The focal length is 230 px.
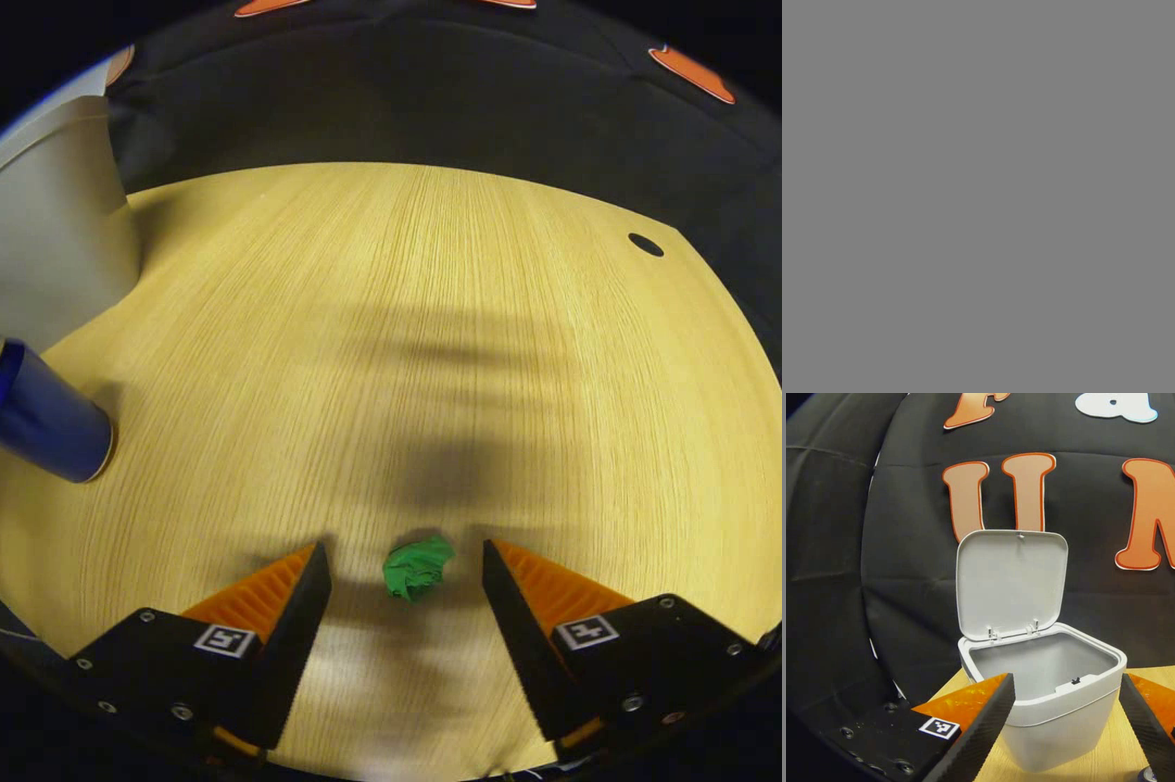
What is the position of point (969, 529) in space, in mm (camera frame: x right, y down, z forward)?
(-37, -179, 613)

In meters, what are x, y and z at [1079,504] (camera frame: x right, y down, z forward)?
(0.222, -0.224, 0.459)

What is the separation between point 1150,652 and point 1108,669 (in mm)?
359

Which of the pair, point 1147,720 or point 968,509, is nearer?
point 1147,720

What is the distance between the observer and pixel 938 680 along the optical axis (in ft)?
2.72

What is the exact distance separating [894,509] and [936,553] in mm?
221

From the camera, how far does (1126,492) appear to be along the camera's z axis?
0.40 meters

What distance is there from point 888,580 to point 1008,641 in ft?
1.61

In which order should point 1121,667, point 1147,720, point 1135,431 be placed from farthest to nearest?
1. point 1135,431
2. point 1121,667
3. point 1147,720

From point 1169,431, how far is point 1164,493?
0.780 ft

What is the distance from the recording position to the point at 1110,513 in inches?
17.06

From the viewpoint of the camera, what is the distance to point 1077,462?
429mm

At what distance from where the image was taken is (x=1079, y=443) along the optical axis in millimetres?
417

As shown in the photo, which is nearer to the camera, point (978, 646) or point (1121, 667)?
point (1121, 667)

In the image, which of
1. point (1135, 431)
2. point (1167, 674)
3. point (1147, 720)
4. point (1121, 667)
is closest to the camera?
point (1147, 720)

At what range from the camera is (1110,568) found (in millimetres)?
477

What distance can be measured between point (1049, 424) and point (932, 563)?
563 mm

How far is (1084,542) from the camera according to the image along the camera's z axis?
48.3 cm

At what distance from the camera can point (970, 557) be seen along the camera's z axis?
0.34 m

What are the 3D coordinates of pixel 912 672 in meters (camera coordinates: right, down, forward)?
(-0.298, 0.371, 0.813)

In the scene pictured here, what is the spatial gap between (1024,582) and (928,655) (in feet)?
1.91

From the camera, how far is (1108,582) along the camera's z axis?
0.49 meters

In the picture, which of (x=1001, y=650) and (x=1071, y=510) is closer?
(x=1001, y=650)
